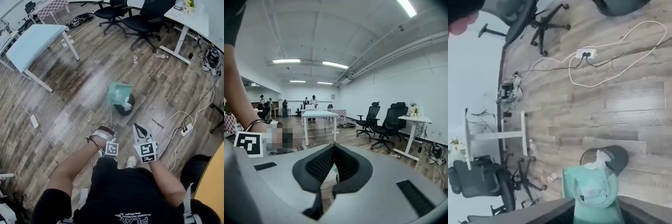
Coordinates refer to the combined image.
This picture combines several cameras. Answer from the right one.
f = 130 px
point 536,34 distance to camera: 1.6 metres
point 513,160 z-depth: 2.2 metres
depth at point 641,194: 0.6 metres
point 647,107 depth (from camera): 0.7 metres
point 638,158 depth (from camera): 0.7 metres
